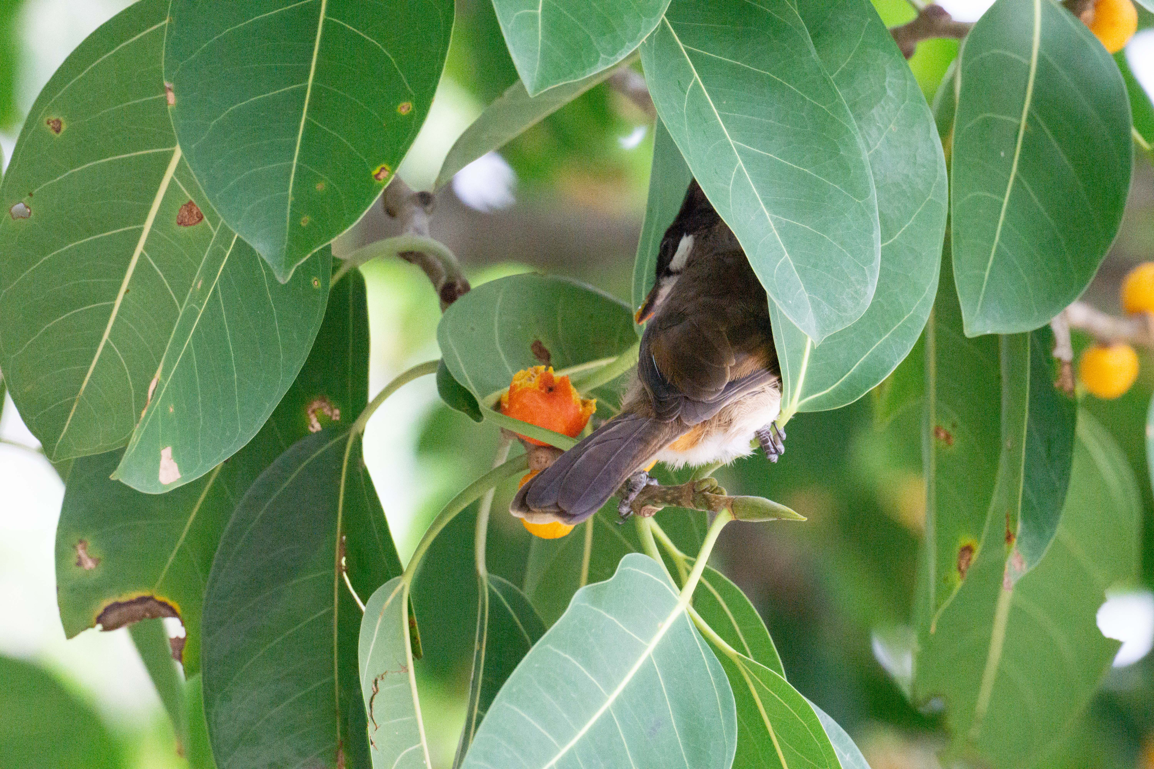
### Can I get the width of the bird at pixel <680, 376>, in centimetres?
7.2 cm

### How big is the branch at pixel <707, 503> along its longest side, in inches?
2.3 in

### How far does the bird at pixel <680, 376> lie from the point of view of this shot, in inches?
20.7 in

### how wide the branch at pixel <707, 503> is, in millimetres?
11 mm

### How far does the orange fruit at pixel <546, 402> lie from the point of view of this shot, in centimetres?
51.1 cm

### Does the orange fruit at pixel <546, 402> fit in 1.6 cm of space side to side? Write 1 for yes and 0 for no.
0

